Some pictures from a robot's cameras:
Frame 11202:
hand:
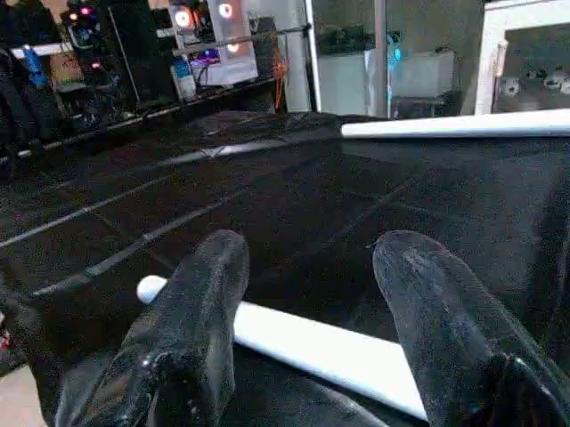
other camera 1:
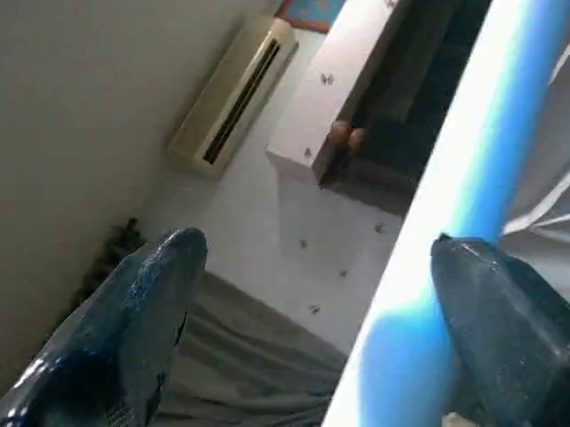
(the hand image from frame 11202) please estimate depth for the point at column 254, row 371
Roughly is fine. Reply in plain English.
The camera is separated from the point at column 254, row 371 by 0.22 m.
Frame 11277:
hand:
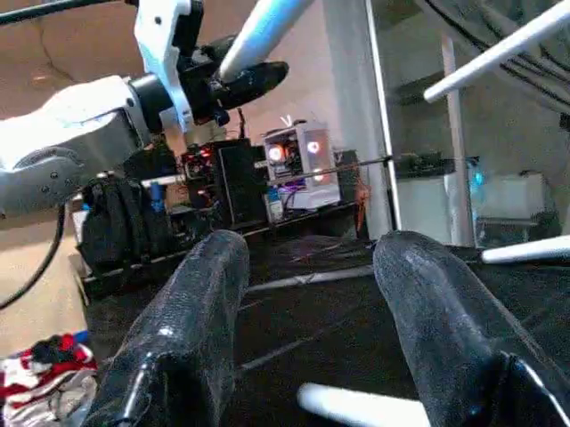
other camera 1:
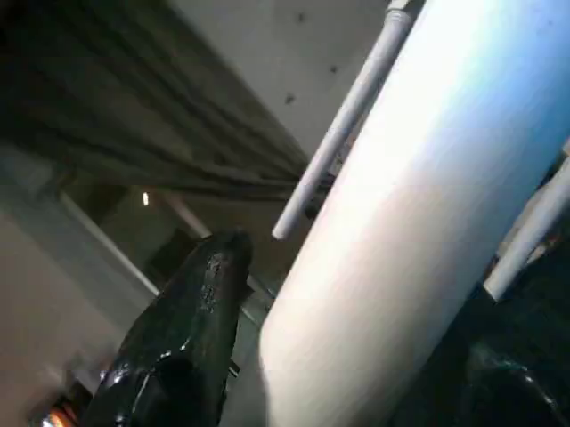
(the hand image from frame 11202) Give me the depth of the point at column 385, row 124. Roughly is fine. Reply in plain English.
The point at column 385, row 124 lies at roughly 0.62 m from the camera.
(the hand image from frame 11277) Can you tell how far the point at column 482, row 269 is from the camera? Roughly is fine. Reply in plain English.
The range from the camera to the point at column 482, row 269 is 0.60 m.
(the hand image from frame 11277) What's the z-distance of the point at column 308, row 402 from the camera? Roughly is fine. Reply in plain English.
The point at column 308, row 402 appears at a camera distance of 0.31 m.
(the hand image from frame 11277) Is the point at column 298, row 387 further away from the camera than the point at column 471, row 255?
no
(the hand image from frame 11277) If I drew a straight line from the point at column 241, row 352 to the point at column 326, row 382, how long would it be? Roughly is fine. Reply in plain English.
A straight line from the point at column 241, row 352 to the point at column 326, row 382 would be 0.14 m long.
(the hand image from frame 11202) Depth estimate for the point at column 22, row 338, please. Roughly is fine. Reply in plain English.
The picture puts the point at column 22, row 338 at a depth of 0.28 m.
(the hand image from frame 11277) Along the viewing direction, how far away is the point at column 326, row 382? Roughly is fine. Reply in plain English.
The point at column 326, row 382 sits 0.36 m from the camera.
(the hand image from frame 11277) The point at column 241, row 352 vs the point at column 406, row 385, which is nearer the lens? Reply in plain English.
Depth-wise, of the point at column 241, row 352 and the point at column 406, row 385, the nearer is the point at column 406, row 385.
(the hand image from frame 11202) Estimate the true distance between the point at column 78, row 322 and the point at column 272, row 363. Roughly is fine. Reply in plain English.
The straight-line distance between the point at column 78, row 322 and the point at column 272, row 363 is 0.18 m.
